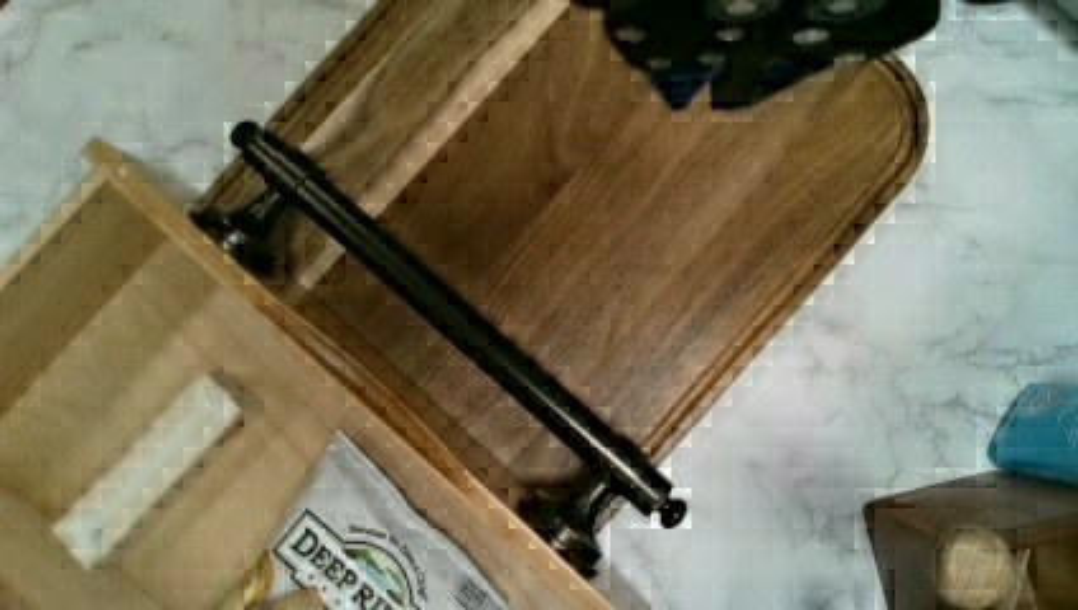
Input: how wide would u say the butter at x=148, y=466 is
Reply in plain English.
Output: That'd be about 29 millimetres.
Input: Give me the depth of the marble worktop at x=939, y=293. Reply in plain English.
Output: Approximately 465 millimetres.
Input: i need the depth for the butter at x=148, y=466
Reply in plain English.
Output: 422 millimetres from the camera.
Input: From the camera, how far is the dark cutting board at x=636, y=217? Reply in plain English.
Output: 464 millimetres, roughly.
